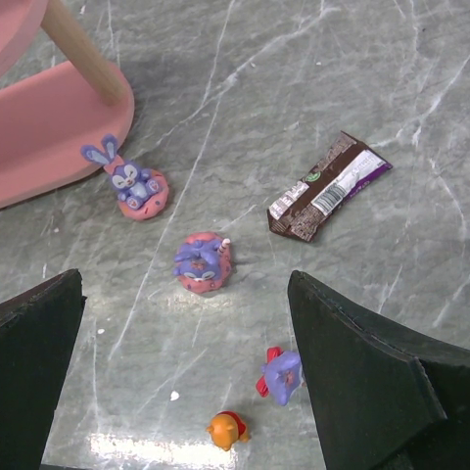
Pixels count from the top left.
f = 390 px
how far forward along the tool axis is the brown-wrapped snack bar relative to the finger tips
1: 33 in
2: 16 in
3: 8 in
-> 3
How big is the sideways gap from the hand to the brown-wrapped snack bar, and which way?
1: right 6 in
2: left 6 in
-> 1
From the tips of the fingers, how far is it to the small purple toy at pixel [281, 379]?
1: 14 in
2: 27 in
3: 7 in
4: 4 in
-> 3
